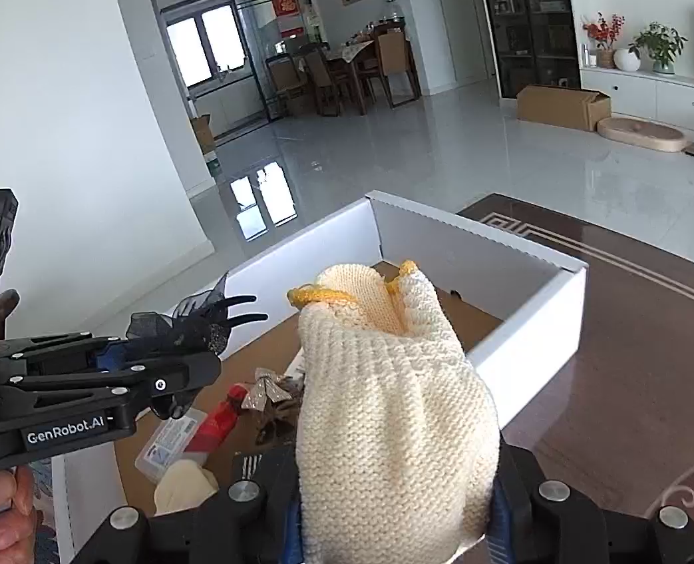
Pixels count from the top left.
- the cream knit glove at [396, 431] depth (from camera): 3.6 in
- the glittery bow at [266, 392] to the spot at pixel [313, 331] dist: 10.3 in
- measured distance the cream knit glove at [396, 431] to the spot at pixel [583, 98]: 111.1 in
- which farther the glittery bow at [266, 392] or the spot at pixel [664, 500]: the glittery bow at [266, 392]
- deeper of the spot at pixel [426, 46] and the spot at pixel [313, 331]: the spot at pixel [426, 46]
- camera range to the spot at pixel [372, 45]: 146.9 in
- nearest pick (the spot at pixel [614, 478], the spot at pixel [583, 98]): the spot at pixel [614, 478]
